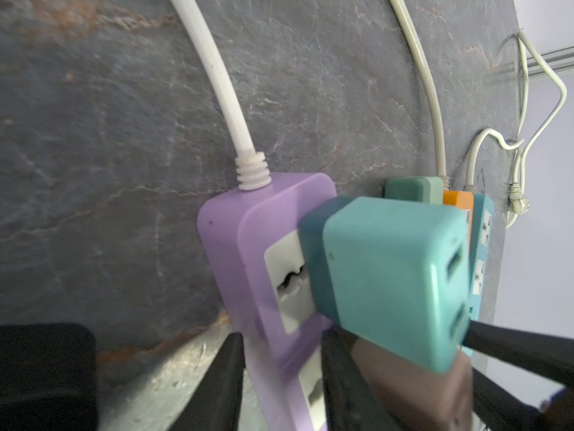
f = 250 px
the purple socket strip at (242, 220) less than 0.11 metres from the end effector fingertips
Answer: Yep.
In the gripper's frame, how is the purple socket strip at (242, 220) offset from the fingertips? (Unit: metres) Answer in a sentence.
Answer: The fingertips will meet the purple socket strip at (242, 220) after a gripper-frame move of 0.010 metres to the left, 0.048 metres up and 0.006 metres forward.
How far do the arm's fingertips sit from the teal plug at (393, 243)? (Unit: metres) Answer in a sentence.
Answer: Measured at the fingertips, my distance to the teal plug at (393, 243) is 0.060 metres.
